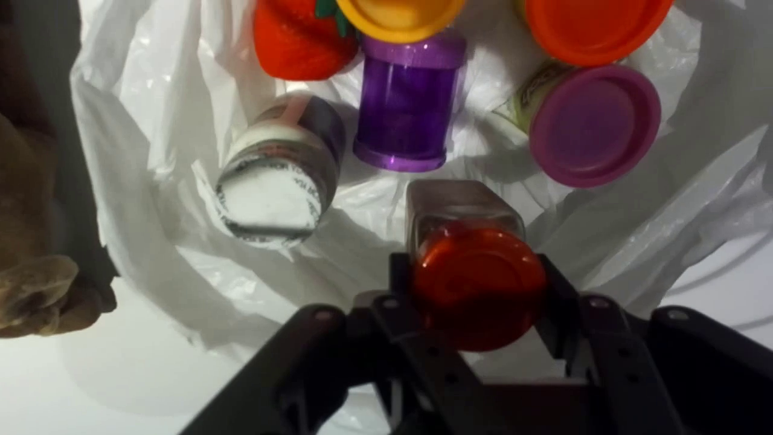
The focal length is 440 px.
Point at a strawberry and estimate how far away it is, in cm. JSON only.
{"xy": [299, 42], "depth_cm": 17.8}
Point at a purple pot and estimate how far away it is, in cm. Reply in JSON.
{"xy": [406, 111], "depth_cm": 19.4}
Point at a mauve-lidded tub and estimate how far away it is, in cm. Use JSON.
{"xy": [594, 124], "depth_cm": 18.1}
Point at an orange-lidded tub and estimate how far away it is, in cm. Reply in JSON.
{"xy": [594, 28], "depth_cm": 16.2}
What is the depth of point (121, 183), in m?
0.17
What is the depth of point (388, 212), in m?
0.26
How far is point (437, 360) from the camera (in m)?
0.09
